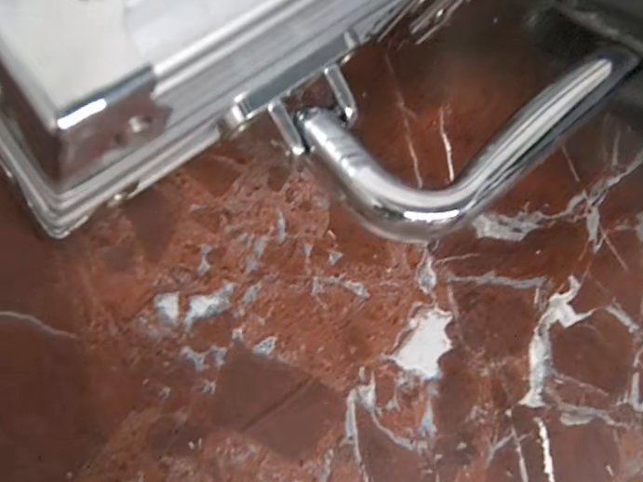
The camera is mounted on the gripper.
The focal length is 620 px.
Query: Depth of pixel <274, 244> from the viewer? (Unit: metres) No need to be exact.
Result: 0.16 metres
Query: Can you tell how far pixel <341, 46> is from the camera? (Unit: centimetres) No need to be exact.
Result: 13 centimetres
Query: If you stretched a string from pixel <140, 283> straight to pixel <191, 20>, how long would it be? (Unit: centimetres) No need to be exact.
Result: 7 centimetres
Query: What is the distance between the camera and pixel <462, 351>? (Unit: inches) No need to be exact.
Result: 7 inches
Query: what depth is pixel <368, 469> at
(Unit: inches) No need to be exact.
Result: 6 inches
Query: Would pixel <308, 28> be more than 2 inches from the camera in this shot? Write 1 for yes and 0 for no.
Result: 1
